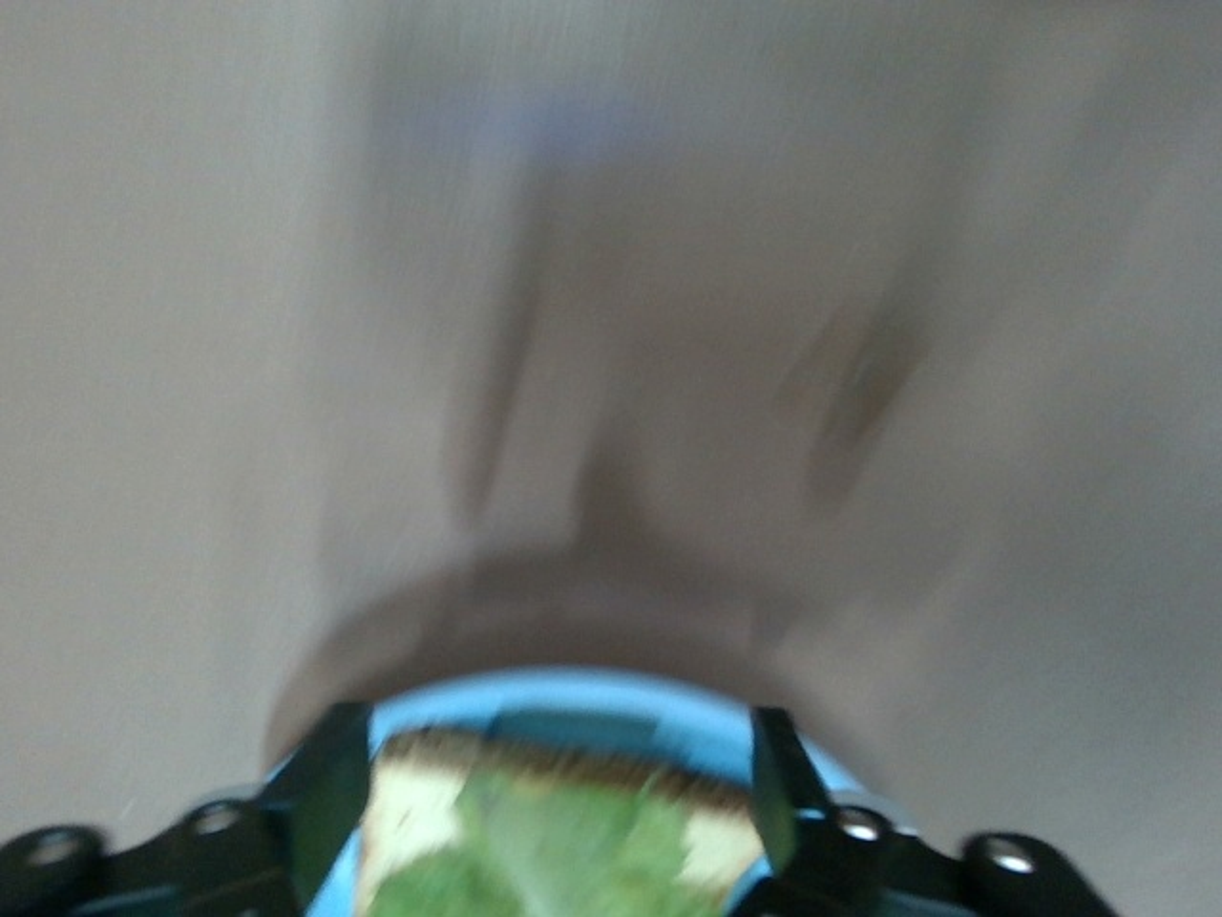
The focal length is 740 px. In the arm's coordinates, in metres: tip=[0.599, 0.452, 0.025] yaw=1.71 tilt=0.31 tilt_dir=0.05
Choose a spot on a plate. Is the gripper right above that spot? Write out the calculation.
Plate: pixel (573, 698)
Going straight down, the gripper lands at: (571, 687)
Offset right in the picture ≈ 0.001 m
Offset up in the picture ≈ -0.002 m
Picture right, in the arm's axes = (cos(yaw), sin(yaw)) = (cos(1.71), sin(1.71)) = (-0.139, 0.990)
Picture up, in the arm's axes = (-sin(yaw), cos(yaw)) = (-0.990, -0.139)
Move = offset right × picture right + offset up × picture up = 0.001 × (-0.139, 0.990) + (-0.002) × (-0.990, -0.139) = (0.002, 0.001) m
Target = tip + move = (0.599, 0.452) + (0.002, 0.001) = (0.601, 0.453) m
Length of the move = √(0.002² + 0.001²) = 0.002 m
Lined up (within 0.02 m)? 0.002 < 0.02, so yes
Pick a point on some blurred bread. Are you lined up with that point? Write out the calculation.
Blurred bread: pixel (411, 812)
Going straight down, the gripper lands at: (571, 687)
Offset right in the picture ≈ -0.041 m
Offset up in the picture ≈ -0.034 m
Picture right, in the arm's axes = (cos(yaw), sin(yaw)) = (cos(1.71), sin(1.71)) = (-0.139, 0.990)
Picture up, in the arm's axes = (-sin(yaw), cos(yaw)) = (-0.990, -0.139)
Move = offset right × picture right + offset up × picture up = -0.041 × (-0.139, 0.990) + (-0.034) × (-0.990, -0.139) = (0.039, -0.036) m
Target = tip + move = (0.599, 0.452) + (0.039, -0.036) = (0.638, 0.416) m
Length of the move = √(0.039² + (-0.036)²) = 0.053 m
Lined up (within 0.02 m)? 0.053 ≥ 0.02, so no
